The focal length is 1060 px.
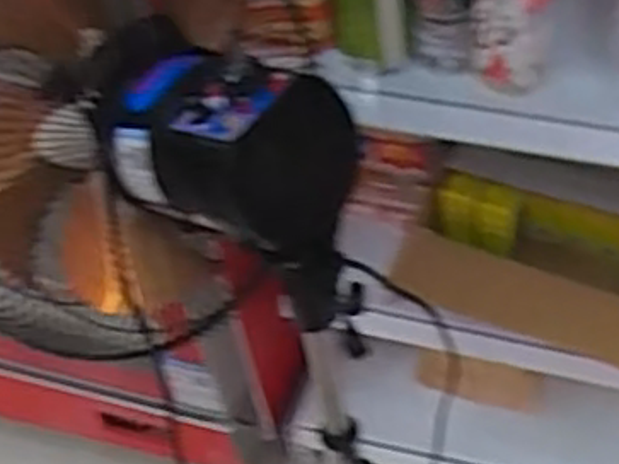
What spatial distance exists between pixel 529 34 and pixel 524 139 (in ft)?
0.311

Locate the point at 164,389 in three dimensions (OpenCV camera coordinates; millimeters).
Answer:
(-170, 188, 1286)

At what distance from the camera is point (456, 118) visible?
3.170ft

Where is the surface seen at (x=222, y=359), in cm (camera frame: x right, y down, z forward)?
(-10.6, 15.8, 133.3)

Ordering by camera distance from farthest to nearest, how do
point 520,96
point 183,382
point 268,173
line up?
point 183,382 > point 520,96 > point 268,173

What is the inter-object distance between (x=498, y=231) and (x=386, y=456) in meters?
0.343

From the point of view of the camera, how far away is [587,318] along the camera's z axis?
1.020 m

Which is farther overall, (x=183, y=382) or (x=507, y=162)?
(x=183, y=382)

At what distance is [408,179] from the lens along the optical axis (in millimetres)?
1297

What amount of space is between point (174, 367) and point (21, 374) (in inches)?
10.16

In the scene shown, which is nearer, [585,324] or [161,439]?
[585,324]

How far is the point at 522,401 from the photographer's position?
1250mm

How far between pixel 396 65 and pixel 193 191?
35.1 cm

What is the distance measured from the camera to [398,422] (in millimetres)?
1308

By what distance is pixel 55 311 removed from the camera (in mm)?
773

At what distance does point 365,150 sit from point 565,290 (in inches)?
13.61

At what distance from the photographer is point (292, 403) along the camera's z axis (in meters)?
1.378

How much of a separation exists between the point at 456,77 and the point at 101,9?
31.7 centimetres

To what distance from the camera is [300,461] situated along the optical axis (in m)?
1.401

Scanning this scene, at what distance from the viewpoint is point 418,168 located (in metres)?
1.282

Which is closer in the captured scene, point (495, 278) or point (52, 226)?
point (52, 226)

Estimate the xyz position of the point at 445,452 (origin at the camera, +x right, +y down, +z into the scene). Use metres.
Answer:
(0.168, 0.273, 1.292)

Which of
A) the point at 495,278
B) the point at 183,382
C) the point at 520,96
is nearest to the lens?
the point at 520,96
